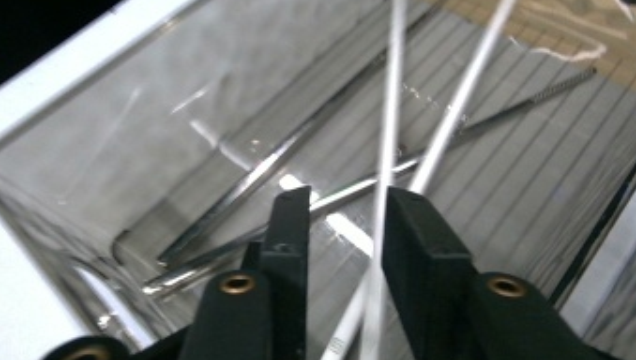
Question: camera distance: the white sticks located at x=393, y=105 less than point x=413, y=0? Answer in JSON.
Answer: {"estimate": true}

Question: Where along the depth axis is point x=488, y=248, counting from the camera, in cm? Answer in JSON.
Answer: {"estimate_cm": 17.1}

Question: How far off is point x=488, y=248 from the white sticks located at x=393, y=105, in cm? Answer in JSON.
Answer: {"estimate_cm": 8.6}

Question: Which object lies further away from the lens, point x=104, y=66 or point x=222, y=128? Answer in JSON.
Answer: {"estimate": "point x=222, y=128"}

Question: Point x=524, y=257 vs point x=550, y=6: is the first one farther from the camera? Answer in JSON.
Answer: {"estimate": false}

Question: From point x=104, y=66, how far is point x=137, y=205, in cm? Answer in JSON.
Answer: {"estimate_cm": 7.0}

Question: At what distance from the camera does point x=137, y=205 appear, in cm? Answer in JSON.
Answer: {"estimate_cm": 19.1}

